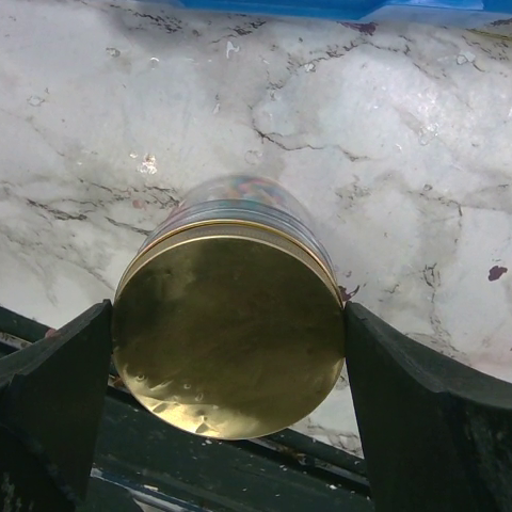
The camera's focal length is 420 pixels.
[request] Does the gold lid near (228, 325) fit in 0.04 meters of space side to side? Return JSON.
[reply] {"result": false}
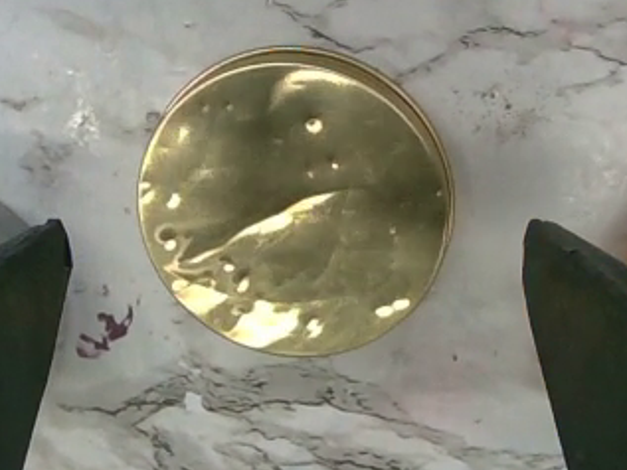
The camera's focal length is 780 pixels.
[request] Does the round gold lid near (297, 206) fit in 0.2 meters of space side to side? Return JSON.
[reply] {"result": true}
